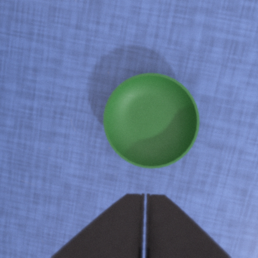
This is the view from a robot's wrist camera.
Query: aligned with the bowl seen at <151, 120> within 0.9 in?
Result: no
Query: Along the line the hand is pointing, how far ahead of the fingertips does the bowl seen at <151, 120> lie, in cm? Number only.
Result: 21.5
